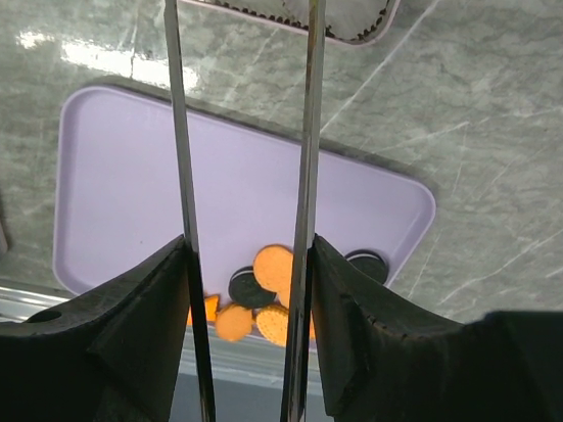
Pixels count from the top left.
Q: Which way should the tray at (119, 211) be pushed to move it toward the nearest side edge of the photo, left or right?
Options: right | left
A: left
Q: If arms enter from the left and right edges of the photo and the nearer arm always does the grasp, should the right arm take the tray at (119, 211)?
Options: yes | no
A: no
